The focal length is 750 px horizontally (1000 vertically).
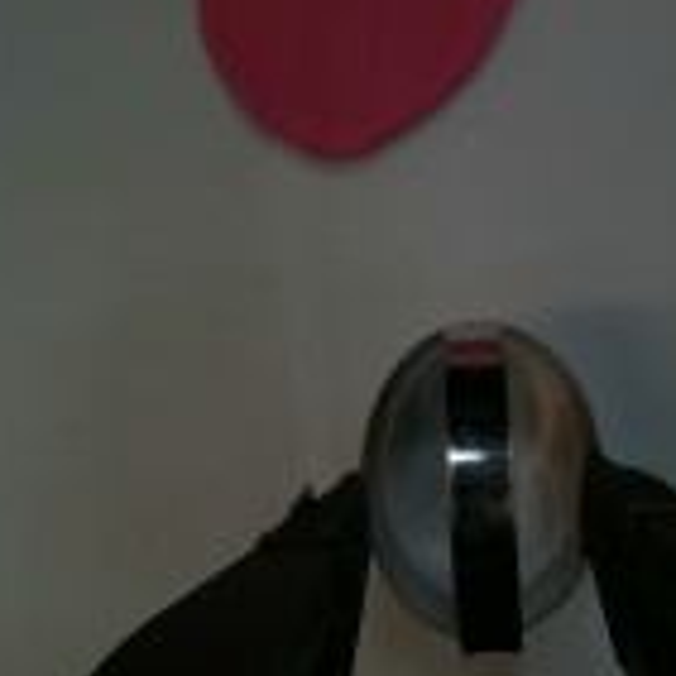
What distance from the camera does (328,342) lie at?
0.192 meters

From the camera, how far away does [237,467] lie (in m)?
0.196

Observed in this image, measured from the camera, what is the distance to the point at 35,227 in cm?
21.1

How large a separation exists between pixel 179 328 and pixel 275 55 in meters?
0.057

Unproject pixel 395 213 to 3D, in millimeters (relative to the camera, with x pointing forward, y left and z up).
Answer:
(190, -15, 23)

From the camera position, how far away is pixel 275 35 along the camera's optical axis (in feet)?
0.637

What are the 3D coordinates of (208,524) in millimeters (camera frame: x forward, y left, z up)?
(197, 33, -36)

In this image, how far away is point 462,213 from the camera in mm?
186

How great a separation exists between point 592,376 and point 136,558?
4.81 inches

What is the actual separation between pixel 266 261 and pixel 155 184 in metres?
0.033

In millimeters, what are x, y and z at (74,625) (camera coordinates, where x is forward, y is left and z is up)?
(204, 69, -57)

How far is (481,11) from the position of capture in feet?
0.605

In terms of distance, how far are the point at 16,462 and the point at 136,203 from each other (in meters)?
0.061

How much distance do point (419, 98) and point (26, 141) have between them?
0.344 feet

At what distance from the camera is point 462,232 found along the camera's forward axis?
0.610 ft

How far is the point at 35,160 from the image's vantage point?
8.33 inches

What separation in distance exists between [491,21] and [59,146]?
115 millimetres

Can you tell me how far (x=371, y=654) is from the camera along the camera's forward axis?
186mm
